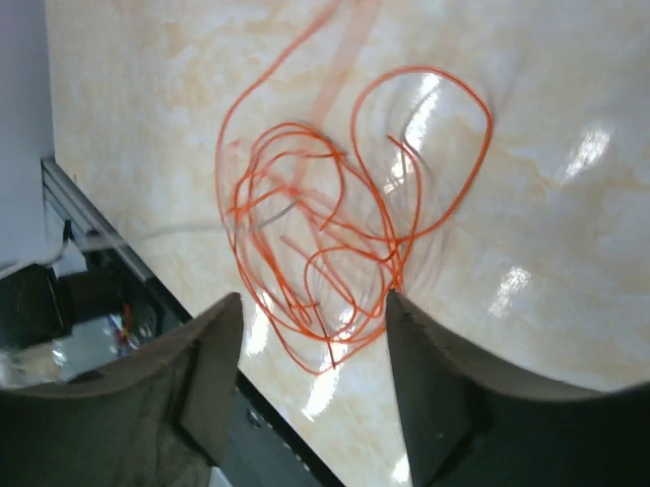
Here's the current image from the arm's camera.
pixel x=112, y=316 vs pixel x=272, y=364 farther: Pixel x=112, y=316.
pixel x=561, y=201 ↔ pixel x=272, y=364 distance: 24 cm.
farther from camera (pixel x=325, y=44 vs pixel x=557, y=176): Pixel x=325, y=44.
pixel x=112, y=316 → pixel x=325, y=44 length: 43 cm.
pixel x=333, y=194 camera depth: 24 cm.
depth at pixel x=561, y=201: 16 cm.
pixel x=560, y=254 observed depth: 17 cm.
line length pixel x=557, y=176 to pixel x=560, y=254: 3 cm.
